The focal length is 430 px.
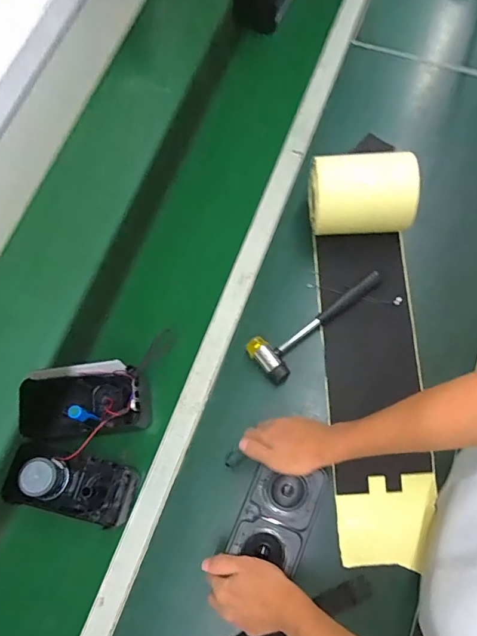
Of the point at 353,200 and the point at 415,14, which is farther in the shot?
the point at 415,14

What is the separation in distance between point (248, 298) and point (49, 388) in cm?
34.3

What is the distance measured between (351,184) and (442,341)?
28.4cm

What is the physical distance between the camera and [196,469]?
0.643 m

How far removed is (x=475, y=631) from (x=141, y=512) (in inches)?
18.67

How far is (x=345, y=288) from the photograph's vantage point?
2.402ft

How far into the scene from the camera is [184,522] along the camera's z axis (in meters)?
0.607

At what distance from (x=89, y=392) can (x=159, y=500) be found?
20.7 cm

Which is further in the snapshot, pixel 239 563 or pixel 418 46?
pixel 418 46

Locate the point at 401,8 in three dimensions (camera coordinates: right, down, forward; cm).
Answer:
(37.3, -68.1, 106.1)

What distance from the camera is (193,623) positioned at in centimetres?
55.3

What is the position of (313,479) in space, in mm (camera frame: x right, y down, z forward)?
(99, 214, 530)

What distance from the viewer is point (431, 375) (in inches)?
25.74

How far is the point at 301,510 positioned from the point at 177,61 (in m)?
1.028

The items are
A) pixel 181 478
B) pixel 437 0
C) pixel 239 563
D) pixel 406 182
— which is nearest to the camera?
pixel 239 563

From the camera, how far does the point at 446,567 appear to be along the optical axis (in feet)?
1.262

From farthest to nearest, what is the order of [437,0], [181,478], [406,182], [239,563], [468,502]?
[437,0] > [406,182] > [181,478] > [239,563] > [468,502]

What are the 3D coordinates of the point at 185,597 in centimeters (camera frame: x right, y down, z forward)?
(-7.7, 40.1, 56.4)

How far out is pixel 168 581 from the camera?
0.571 meters

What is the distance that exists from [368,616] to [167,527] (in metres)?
0.314

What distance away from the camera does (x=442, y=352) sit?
25.40 inches

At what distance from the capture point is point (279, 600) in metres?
0.425

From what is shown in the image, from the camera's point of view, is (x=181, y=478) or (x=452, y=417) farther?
(x=181, y=478)
